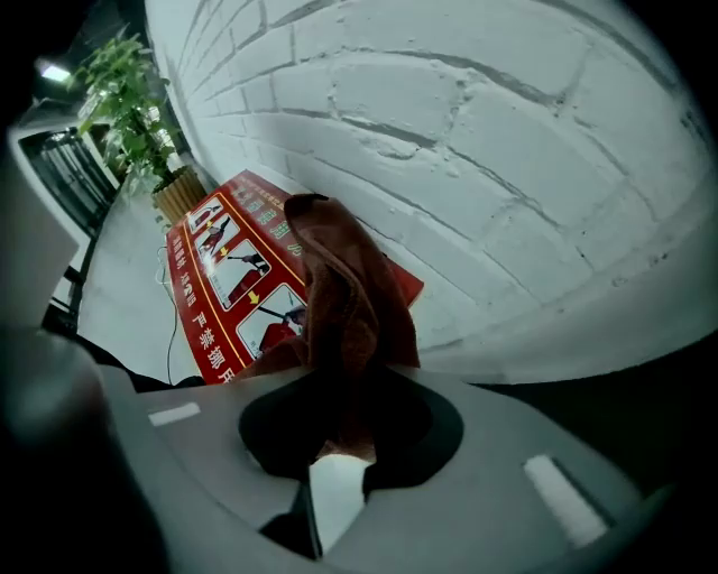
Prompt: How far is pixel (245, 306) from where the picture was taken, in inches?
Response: It's about 4.9 in away.

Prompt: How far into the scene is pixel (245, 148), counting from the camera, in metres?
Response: 0.298 m from the camera.

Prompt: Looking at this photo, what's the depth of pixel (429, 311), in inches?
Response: Maybe 9.8 in.

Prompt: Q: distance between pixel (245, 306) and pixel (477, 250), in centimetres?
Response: The distance is about 20.7 cm.

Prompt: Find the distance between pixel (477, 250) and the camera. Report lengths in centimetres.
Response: That's 13.4 cm.

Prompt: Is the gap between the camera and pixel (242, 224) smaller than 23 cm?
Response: Yep

